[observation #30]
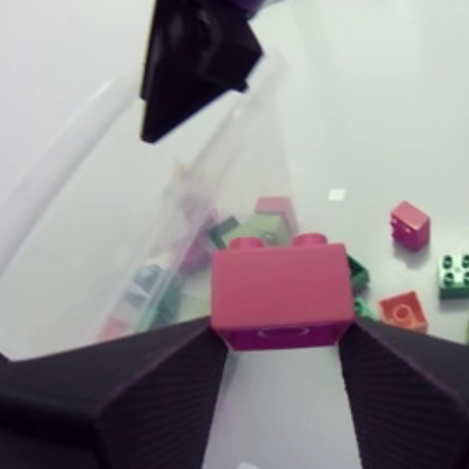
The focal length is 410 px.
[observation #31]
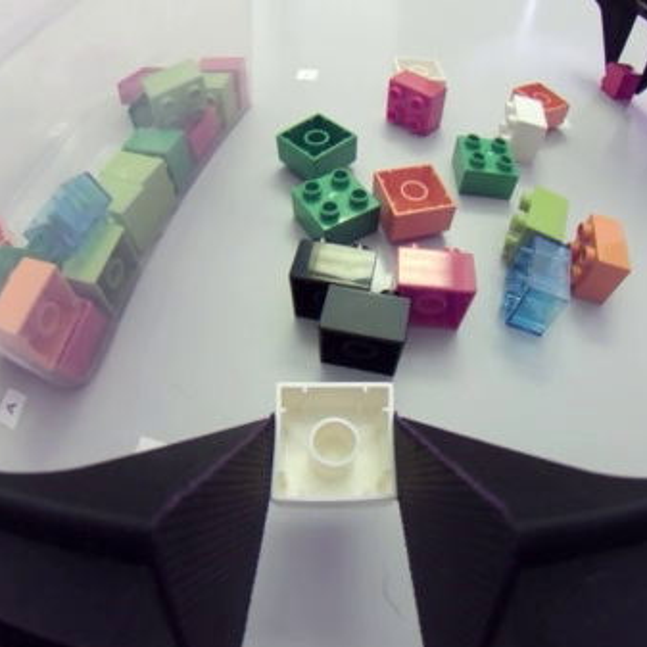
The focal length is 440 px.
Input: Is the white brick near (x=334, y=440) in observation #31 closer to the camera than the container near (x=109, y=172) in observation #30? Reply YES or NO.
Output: YES
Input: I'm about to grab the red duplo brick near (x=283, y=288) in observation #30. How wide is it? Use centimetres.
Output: 3.4 centimetres
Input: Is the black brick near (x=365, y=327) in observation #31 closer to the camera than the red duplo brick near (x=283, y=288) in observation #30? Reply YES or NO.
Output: NO
